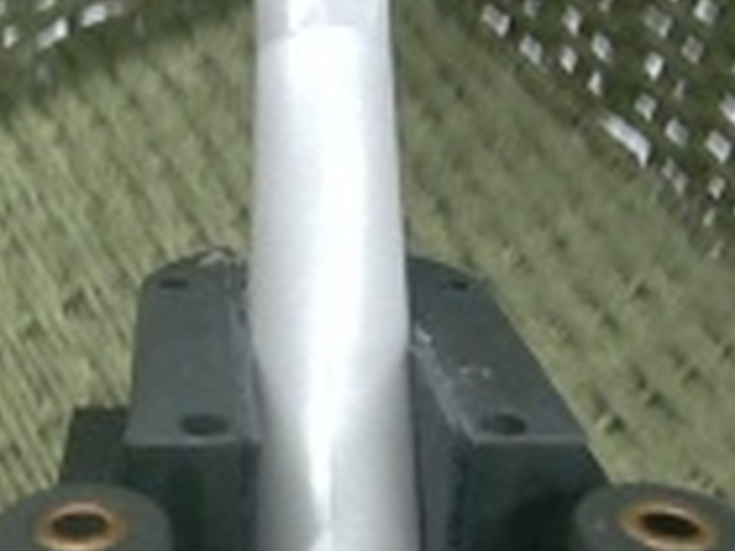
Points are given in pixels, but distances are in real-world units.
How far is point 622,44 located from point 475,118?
0.151 feet

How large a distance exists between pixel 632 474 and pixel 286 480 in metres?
0.179

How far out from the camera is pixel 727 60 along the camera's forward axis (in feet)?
0.840

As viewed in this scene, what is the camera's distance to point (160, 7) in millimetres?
327

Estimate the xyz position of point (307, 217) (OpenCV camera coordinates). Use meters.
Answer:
(-0.006, -0.005, 0.107)

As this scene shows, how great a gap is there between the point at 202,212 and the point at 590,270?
9.7 cm

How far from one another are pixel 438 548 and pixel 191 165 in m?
0.228

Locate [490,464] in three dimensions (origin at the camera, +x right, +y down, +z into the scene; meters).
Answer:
(0.008, 0.013, 0.081)

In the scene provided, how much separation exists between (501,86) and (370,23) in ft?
0.627

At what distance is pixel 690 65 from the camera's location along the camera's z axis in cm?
26.6

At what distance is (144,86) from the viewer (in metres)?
0.316

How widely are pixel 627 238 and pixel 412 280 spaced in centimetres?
18.8

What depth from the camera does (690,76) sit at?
26.7 centimetres

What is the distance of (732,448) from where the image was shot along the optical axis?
10.20 inches

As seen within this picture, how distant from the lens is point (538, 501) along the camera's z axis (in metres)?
0.082

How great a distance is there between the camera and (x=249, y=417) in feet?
0.272

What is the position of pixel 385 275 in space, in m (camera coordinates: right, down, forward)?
(0.001, 0.000, 0.105)

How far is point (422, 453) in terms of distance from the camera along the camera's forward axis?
91 mm
